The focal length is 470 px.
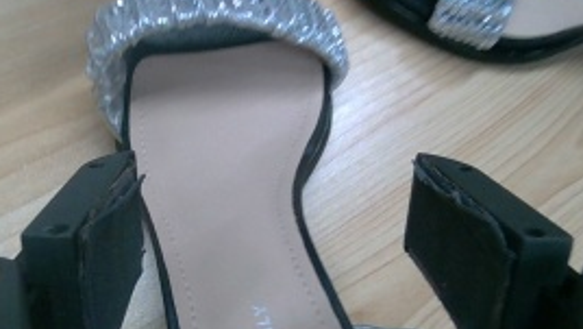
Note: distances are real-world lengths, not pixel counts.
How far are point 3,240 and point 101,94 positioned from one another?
6.2 cm

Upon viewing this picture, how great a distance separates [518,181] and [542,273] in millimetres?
154

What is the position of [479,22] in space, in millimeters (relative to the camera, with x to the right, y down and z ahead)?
(83, -63, 224)

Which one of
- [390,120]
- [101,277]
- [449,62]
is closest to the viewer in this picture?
[101,277]

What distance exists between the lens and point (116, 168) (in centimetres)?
9.2

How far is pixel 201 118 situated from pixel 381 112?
84 millimetres

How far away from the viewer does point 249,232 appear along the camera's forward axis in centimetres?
14.7

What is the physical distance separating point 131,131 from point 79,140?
28mm

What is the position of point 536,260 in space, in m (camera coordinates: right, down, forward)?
(0.037, 0.015, 0.075)

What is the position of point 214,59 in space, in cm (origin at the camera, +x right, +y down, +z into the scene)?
(-3.1, -4.2, 18.9)

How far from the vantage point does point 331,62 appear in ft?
0.62

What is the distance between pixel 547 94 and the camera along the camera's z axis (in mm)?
244

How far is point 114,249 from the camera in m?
0.08

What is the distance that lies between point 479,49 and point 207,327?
7.37 inches

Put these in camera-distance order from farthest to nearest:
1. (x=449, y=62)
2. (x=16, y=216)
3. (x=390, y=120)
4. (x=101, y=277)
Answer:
(x=449, y=62) > (x=390, y=120) > (x=16, y=216) > (x=101, y=277)

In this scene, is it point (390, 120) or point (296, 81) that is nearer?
point (296, 81)

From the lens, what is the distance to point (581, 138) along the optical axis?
0.778 ft

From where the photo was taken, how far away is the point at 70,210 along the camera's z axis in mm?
75

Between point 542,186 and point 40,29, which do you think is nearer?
point 40,29

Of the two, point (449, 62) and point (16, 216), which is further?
point (449, 62)

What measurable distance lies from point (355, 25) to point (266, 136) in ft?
0.29

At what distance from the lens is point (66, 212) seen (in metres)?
0.07

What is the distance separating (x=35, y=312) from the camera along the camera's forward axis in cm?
6.9
